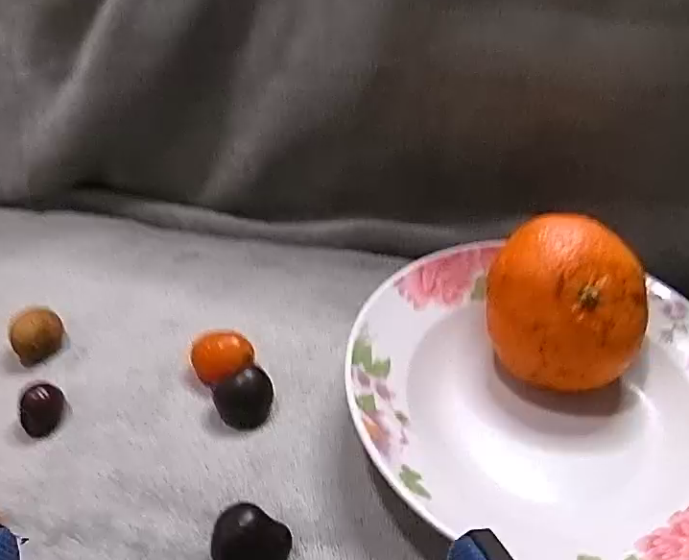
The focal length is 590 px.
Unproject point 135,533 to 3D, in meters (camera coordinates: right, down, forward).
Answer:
(-0.075, 0.092, 0.192)

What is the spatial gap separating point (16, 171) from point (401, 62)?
283 millimetres

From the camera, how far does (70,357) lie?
0.887 feet

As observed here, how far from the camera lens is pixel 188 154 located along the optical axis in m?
0.360

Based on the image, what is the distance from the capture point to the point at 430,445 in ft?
0.692

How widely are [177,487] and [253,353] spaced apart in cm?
7.0

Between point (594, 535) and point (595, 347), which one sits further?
point (595, 347)

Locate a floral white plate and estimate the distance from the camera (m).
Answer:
(465, 475), 0.205 m

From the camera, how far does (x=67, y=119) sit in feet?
1.103

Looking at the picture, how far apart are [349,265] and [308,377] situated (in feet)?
0.284

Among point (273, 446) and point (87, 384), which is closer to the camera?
point (273, 446)

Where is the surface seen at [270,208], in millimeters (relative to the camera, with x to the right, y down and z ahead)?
(-44, -44, 359)

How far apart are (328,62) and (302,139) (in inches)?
1.96

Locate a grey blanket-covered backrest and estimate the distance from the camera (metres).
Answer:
(416, 52), 0.268 metres

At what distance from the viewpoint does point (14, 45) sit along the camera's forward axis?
32.6cm

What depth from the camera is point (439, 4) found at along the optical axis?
252 millimetres

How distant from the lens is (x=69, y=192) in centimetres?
39.0

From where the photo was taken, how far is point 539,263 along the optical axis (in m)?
0.223

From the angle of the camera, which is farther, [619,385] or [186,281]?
[186,281]
